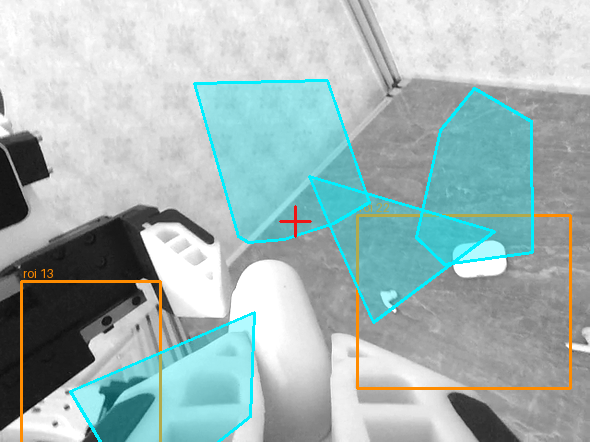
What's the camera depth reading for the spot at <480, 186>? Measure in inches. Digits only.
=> 20.5
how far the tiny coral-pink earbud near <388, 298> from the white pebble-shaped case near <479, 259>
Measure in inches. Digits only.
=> 4.9
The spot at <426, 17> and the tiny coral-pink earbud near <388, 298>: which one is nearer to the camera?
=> tiny coral-pink earbud near <388, 298>
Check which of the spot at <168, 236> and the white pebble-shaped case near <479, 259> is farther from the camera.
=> white pebble-shaped case near <479, 259>
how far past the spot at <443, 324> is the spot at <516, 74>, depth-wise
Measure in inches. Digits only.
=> 6.5
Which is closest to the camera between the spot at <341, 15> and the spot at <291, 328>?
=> spot at <291, 328>
